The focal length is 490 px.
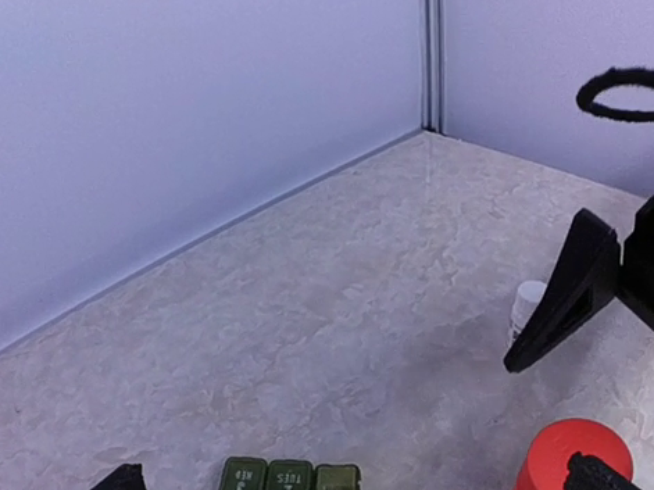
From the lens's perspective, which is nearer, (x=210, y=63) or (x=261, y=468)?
(x=261, y=468)

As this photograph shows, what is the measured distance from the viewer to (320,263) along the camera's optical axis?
51.8 centimetres

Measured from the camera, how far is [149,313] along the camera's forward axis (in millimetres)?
472

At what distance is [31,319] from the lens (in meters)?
0.48

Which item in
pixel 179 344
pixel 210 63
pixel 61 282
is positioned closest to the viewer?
pixel 179 344

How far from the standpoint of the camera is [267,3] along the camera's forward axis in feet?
1.84

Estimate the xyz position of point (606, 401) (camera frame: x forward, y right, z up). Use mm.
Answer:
(323, 214, -121)

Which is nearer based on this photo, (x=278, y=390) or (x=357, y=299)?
(x=278, y=390)

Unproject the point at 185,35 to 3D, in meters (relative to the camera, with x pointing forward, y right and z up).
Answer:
(0.505, -0.162, 0.236)

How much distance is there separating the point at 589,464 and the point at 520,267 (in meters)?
0.42

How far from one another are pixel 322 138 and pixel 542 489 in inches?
23.76

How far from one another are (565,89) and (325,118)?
0.37 meters

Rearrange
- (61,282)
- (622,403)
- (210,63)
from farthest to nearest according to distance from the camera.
1. (210,63)
2. (61,282)
3. (622,403)

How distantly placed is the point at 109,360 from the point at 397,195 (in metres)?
0.40

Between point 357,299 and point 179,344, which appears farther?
point 357,299

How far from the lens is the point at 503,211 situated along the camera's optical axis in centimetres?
57.2

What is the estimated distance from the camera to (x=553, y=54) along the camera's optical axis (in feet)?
2.15

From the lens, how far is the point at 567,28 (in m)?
0.62

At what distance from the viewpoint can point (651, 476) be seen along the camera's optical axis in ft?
0.85

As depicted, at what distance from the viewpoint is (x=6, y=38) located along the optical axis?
369 mm

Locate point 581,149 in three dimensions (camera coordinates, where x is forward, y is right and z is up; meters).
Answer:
(0.693, 0.399, 0.153)

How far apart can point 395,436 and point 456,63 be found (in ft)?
2.21

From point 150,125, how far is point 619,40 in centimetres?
63.2
